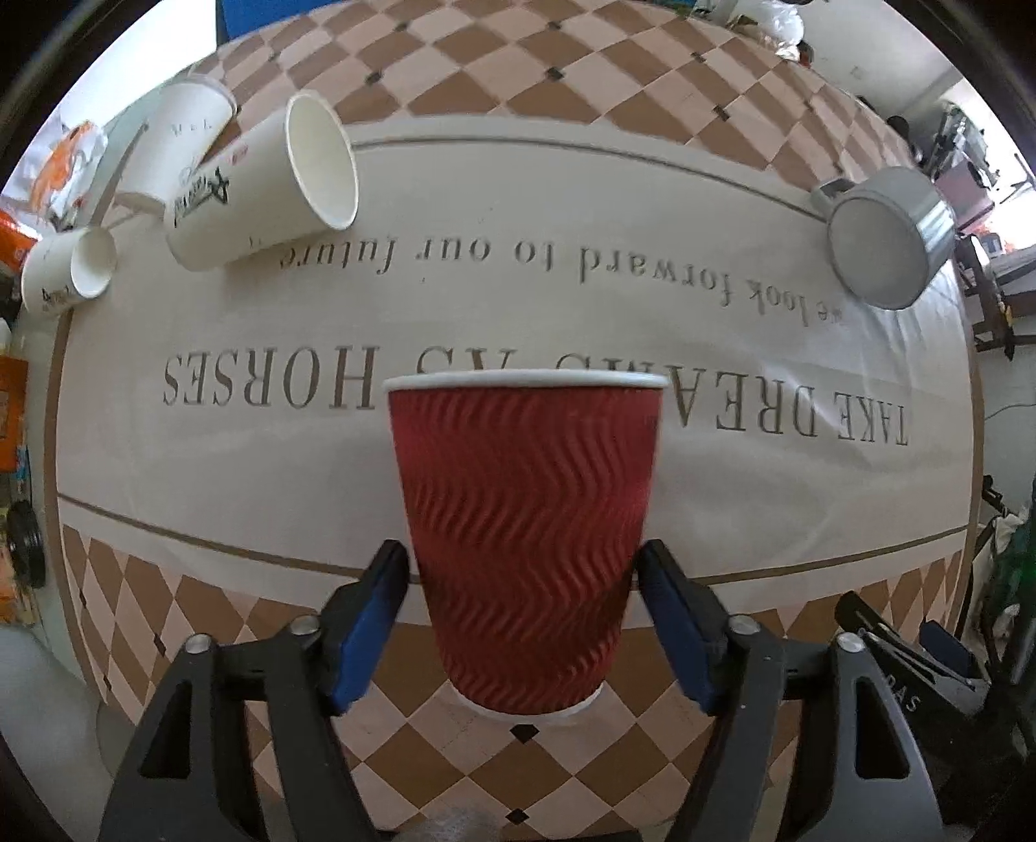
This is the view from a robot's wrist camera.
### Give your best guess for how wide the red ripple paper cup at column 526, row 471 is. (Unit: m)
0.060

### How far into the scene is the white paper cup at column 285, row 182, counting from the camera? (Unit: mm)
110

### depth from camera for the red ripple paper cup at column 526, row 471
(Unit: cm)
8.2

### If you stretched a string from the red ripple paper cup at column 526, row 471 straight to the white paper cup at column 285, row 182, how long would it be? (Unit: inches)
5.6

